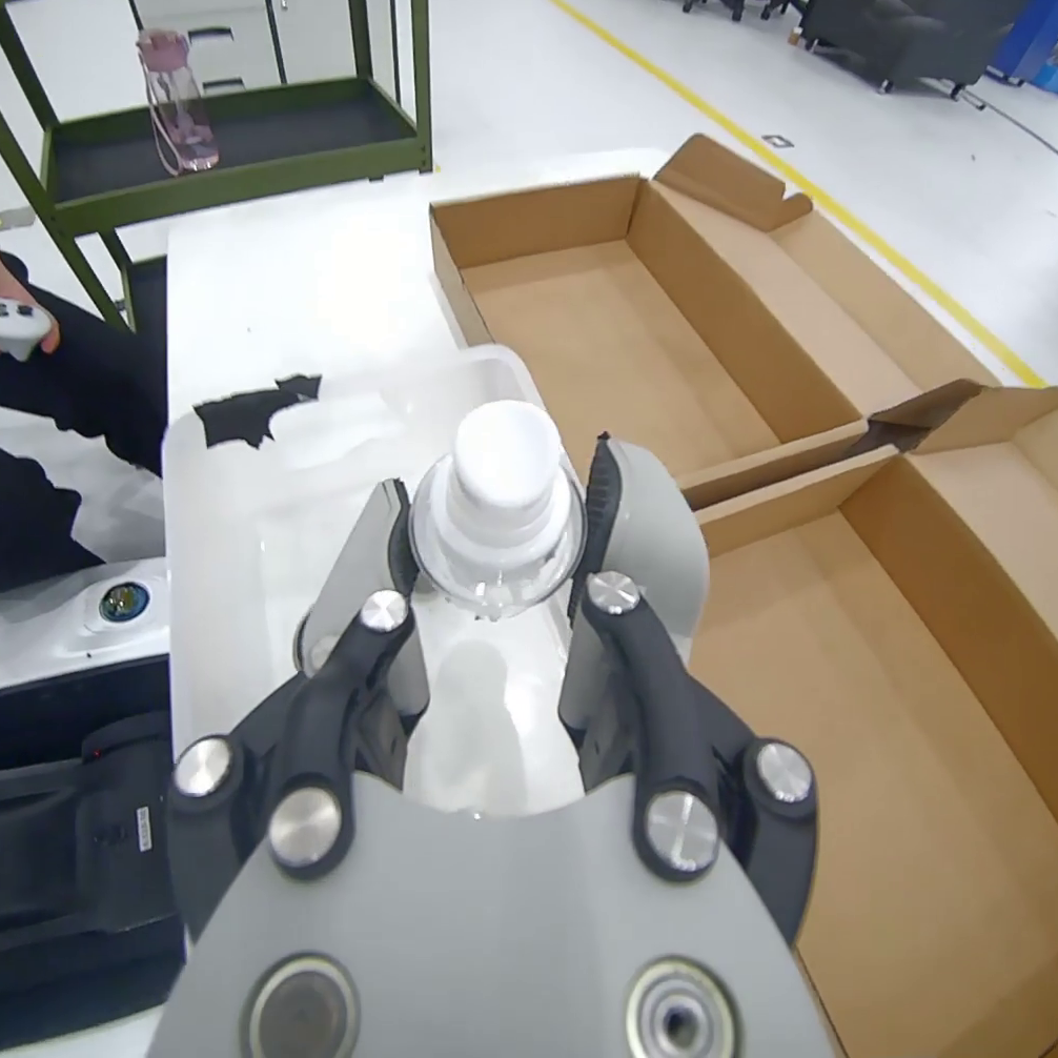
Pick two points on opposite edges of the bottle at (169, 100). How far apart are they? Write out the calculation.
Physical size ≈ 8.7 cm
Endpoints: (149, 106), (199, 93)
Apparent size = √((199 − 149)² + (106 − 93)²) = 52 px
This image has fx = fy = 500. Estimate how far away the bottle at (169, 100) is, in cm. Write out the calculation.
Distance = focal length × physical size / apparent size = 500 × 8.7 / 52 = 83.7 cm
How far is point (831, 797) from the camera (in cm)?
26.3
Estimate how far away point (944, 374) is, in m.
0.446
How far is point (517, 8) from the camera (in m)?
2.774
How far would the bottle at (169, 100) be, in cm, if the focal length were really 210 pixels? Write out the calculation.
Distance = focal length × physical size / apparent size = 210 × 8.7 / 52 = 35.1 cm
